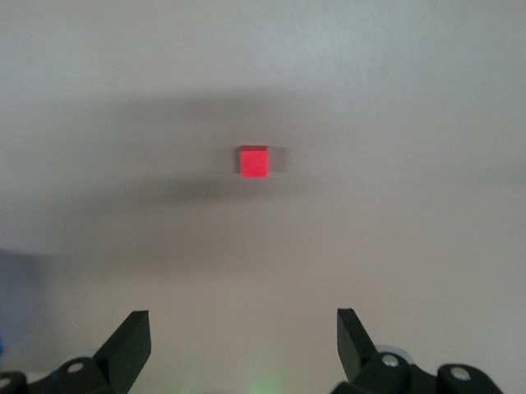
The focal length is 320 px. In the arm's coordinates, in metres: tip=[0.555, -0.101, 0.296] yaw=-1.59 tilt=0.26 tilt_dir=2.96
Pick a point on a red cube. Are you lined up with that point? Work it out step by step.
Red cube: at (252, 155)
Where the gripper would land: (262, 167)
Error right in the image ≈ -0.013 m
Error up in the image ≈ 0.017 m
Image right, in the arm's axes = (cos(yaw), sin(yaw)) = (cos(-1.59), sin(-1.59)) = (-0.019, -1.000)
Image up, in the arm's axes = (-sin(yaw), cos(yaw)) = (1.000, -0.019)
Move = error right × image right + error up × image up = -0.013 × (-0.019, -1.000) + 0.017 × (1.000, -0.019) = (0.017, 0.013) m
Target = tip + move = (0.555, -0.101) + (0.017, 0.013) = (0.572, -0.088) m
Length of the move = √(0.017² + 0.013²) = 0.021 m
Lined up (within 0.02 m)? 0.021 ≥ 0.02, so no
